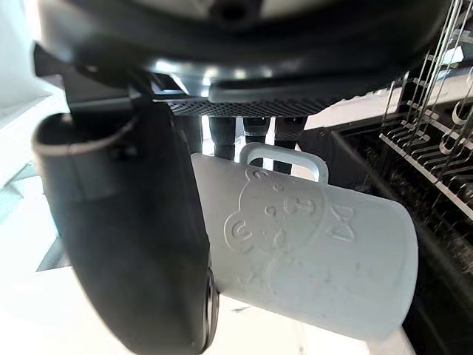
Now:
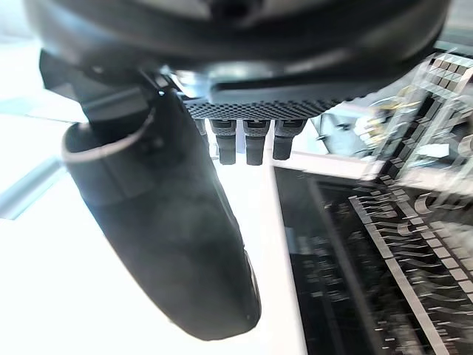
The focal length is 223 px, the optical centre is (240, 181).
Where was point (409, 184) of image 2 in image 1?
[435, 101]
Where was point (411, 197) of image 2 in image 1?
[441, 113]
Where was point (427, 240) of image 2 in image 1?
[471, 151]
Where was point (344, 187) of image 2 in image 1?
[370, 128]
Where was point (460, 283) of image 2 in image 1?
out of view
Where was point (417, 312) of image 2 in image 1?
out of view
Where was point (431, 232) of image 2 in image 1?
[470, 142]
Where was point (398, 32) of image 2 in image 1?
on the gripper
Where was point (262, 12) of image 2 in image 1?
on the gripper
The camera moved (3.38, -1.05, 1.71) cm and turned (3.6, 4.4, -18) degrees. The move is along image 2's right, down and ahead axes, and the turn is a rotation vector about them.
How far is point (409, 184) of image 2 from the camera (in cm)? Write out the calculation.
Same point in image 1: (435, 101)
Lens distortion: small
Corrected for the turn = (435, 101) rotated by (-3.6, -4.4, 18) degrees = (416, 177)
Parallax in x = 416 - 409 = 7 px, too small to triangulate
Depth by eye ≈ 56.9 cm
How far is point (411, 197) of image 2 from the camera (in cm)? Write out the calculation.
Same point in image 1: (441, 113)
Lens distortion: small
Corrected for the turn = (441, 113) rotated by (-3.6, -4.4, 18) degrees = (419, 189)
Parallax in x = 419 - 411 = 8 px, too small to triangulate
Depth by eye ≈ 52.9 cm
